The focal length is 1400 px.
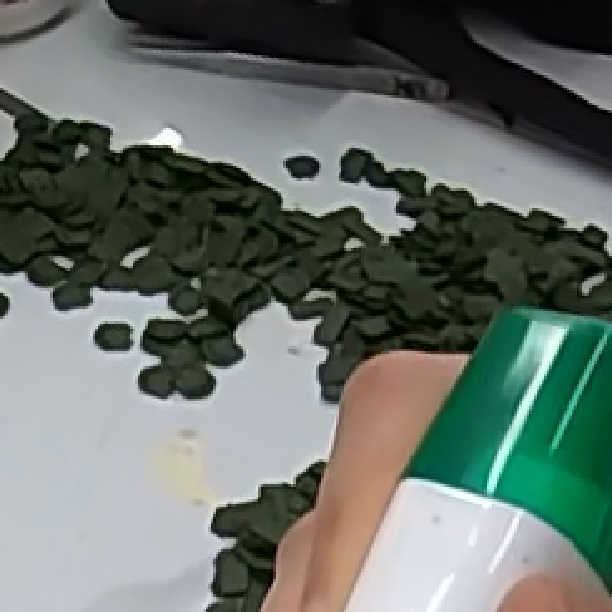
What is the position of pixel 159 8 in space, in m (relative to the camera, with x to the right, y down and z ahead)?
(-0.056, -0.113, 0.524)

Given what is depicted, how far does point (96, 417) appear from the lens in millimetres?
382

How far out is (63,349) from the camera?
0.400 metres

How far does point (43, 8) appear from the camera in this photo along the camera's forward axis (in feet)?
1.739

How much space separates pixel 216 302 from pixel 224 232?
0.034 metres

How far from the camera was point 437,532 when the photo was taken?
0.536 feet

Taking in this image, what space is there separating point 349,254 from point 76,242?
0.085 m

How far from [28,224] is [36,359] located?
5.5 cm

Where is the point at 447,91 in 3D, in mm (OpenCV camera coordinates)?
(52, -79, 514)

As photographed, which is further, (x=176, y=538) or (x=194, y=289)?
(x=194, y=289)

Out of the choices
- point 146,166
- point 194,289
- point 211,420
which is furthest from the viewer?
point 146,166

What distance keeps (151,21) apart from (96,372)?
0.184 metres

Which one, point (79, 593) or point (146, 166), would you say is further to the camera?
point (146, 166)

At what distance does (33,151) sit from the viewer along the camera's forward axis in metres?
0.459

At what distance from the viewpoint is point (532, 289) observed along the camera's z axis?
0.427m

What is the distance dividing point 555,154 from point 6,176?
192 millimetres

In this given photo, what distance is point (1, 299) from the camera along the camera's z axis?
409 millimetres

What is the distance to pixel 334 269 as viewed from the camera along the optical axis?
0.430 meters

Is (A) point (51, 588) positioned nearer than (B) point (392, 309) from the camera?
Yes

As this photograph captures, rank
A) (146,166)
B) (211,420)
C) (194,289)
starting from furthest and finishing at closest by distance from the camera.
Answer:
(146,166)
(194,289)
(211,420)

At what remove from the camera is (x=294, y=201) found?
1.513 feet

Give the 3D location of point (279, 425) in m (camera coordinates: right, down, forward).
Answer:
(-0.007, 0.032, 0.383)

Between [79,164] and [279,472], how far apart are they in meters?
0.147
